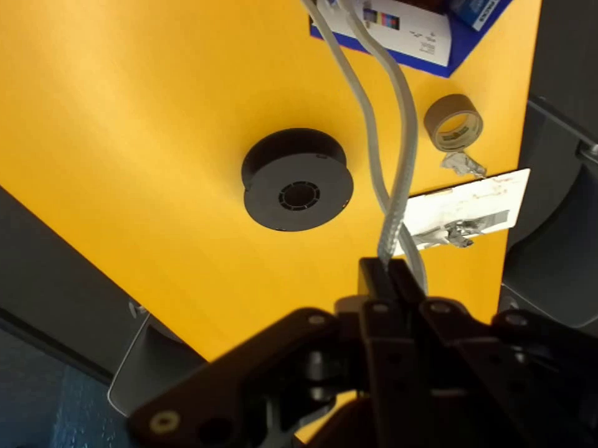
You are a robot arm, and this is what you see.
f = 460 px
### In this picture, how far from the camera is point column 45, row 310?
The camera is 274.1 cm from point column 45, row 310.

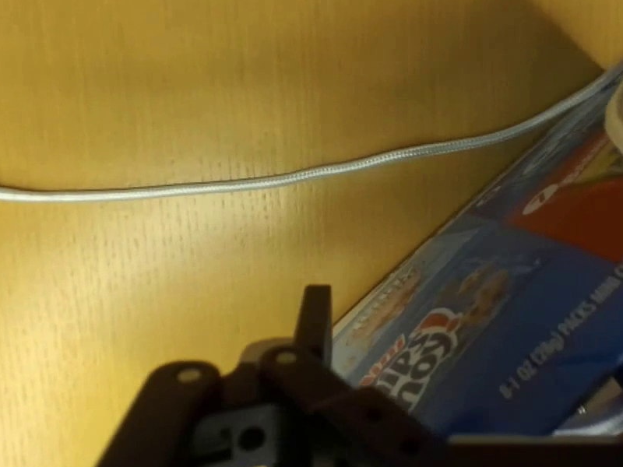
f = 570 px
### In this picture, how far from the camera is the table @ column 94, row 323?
The camera is 34.3 cm from the table @ column 94, row 323.

